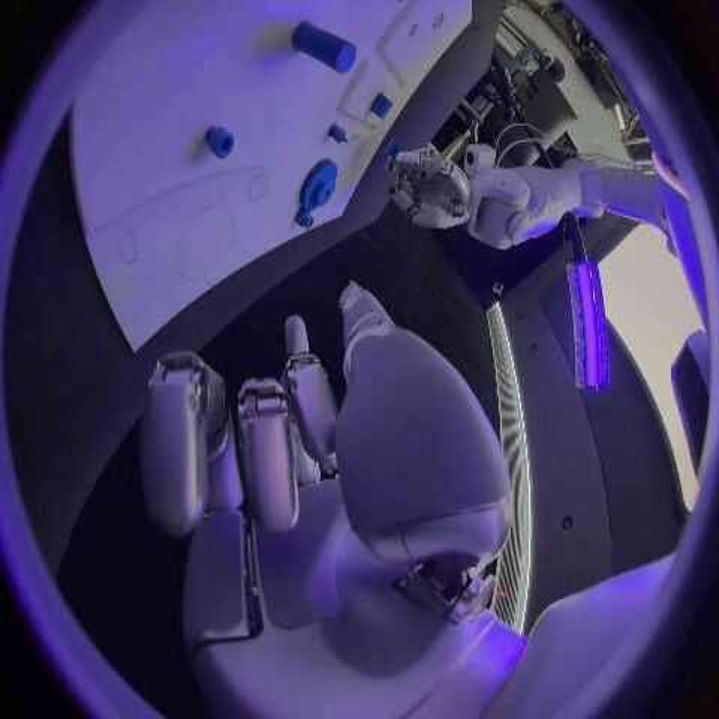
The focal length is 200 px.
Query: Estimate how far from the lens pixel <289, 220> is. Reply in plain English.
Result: Estimated at 240 millimetres.
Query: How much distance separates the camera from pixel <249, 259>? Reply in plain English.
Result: It's roughly 217 millimetres from the lens.
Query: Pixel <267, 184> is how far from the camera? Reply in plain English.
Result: It's roughly 157 millimetres from the lens.
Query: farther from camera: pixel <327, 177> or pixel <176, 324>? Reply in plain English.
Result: That's pixel <327, 177>.
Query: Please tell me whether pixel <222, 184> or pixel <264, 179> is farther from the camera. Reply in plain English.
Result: Probably pixel <264, 179>.
